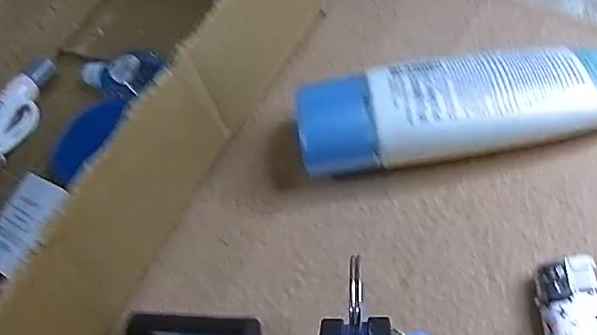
I'm about to grab the blue cap at column 334, row 110. How wide is it, in meters?
Answer:
0.029 m.
Which of the patterned lighter at column 567, row 287 and the blue cap at column 334, row 110 is at the front, depth-wise?
Answer:
The patterned lighter.
Distance of the blue cap at column 334, row 110 relative to the patterned lighter at column 567, row 287, in meters?
Answer:
0.110 m.
